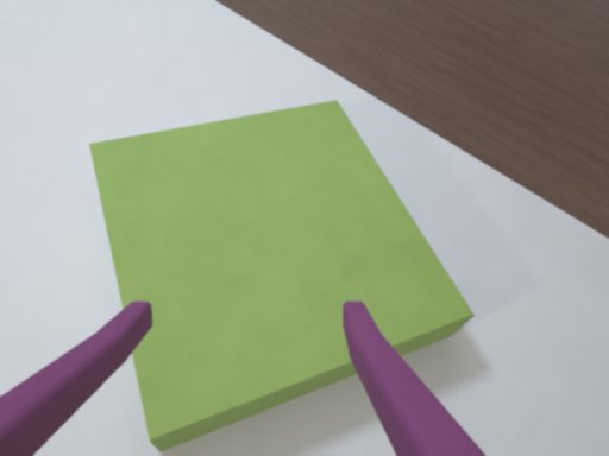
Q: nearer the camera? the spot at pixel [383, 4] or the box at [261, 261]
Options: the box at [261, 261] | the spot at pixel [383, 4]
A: the box at [261, 261]
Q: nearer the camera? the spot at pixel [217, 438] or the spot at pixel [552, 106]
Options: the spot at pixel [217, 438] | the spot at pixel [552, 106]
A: the spot at pixel [217, 438]
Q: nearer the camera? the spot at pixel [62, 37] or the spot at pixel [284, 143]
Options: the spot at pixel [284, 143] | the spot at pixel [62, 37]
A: the spot at pixel [284, 143]
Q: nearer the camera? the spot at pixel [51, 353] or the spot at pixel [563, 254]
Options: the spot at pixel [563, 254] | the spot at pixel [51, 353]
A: the spot at pixel [51, 353]
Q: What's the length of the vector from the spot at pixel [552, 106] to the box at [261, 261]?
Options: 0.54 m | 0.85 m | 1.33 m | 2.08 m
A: 2.08 m
